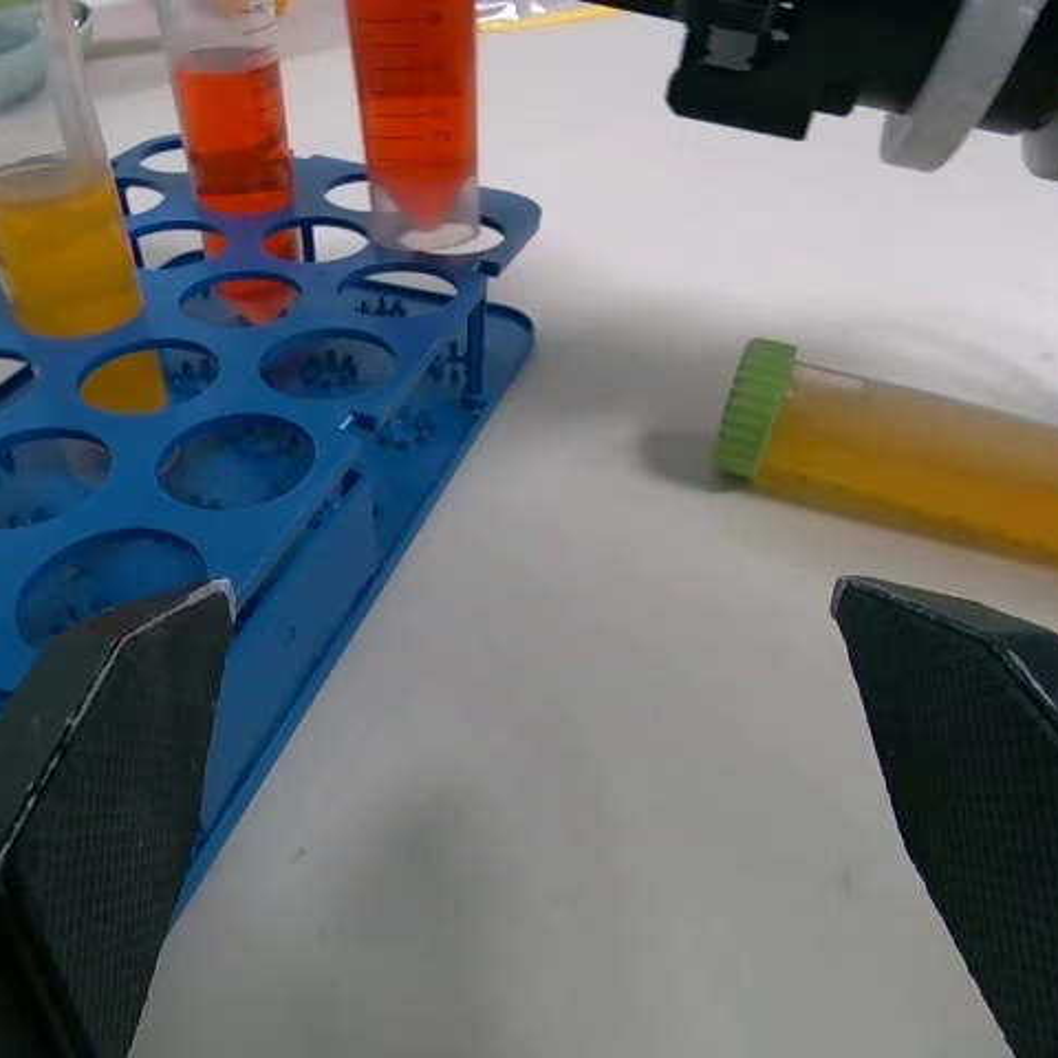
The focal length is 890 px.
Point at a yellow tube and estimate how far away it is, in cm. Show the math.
Location: (902, 457)
Edges: (930, 535), (968, 404)
Apparent size = √((968 − 930)² + (535 − 404)²) = 136 px
Real size ≈ 3.1 cm
Distance from the camera = focal length × real size ÷ apparent size = 890 × 3.1 ÷ 136 = 20.3 cm
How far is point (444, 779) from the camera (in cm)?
16.2
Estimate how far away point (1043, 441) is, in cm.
19.5
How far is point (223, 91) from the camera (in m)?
0.22
